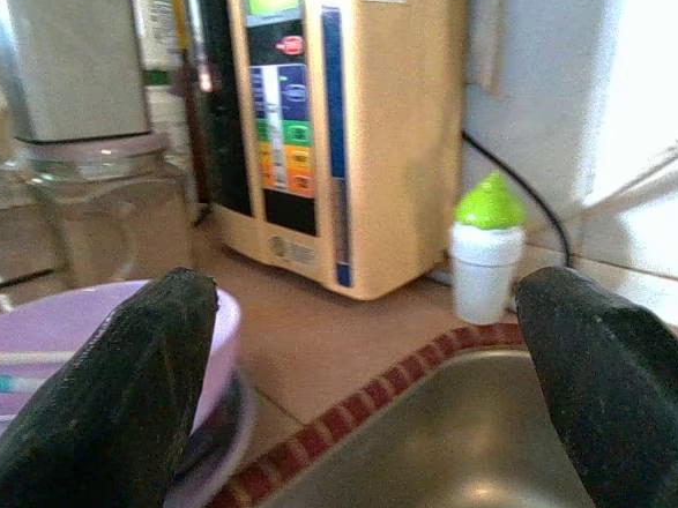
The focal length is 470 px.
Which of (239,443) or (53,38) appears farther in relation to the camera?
(53,38)

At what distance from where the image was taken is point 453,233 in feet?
1.137

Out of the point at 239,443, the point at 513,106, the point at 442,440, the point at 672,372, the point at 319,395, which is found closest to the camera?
the point at 672,372

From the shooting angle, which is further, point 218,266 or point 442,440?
point 218,266

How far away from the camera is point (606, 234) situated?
36.9 cm

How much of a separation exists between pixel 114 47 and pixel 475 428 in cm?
41.3

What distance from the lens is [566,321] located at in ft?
0.263

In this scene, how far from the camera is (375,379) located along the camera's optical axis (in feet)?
1.011

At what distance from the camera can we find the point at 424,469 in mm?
328

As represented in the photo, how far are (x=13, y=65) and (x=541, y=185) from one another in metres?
0.430

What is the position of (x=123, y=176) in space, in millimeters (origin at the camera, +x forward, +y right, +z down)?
(370, -176, -63)

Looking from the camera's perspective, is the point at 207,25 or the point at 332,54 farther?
the point at 207,25

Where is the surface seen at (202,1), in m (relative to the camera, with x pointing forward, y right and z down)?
(0.390, -0.117, -0.216)

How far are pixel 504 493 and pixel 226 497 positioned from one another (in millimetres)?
216

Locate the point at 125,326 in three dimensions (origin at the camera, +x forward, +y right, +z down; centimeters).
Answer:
(7.0, -3.3, 1.1)

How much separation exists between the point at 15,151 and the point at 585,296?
1.553 ft

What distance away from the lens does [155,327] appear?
7.1 centimetres

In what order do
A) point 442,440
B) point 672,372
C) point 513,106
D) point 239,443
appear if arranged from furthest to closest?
point 513,106
point 442,440
point 239,443
point 672,372

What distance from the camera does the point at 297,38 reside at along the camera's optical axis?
0.325 meters

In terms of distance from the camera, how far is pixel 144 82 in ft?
1.296

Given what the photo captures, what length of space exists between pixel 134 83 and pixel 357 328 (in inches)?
10.97

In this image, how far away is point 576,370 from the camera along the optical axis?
0.253ft

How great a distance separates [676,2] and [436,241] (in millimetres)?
233
